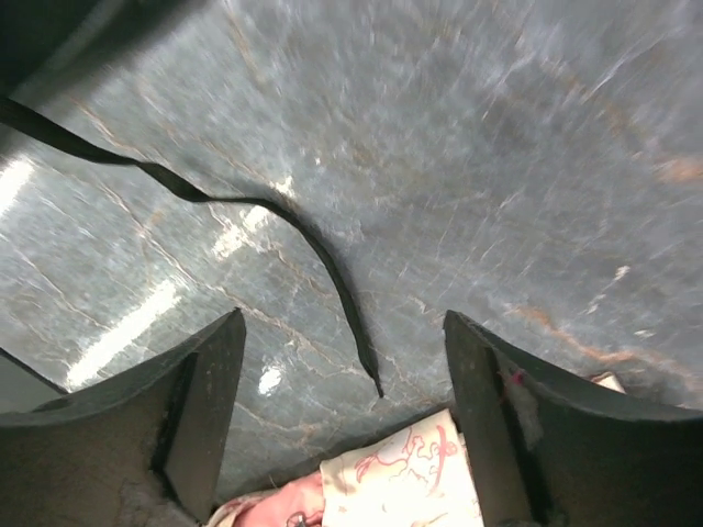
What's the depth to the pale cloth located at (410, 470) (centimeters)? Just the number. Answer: 25.3
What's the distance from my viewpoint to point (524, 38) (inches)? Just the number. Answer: 7.0
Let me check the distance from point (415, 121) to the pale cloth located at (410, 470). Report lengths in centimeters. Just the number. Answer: 19.6
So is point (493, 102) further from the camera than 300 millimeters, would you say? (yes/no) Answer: no
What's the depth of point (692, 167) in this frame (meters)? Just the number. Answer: 0.200
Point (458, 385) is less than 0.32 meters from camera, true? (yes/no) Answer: yes
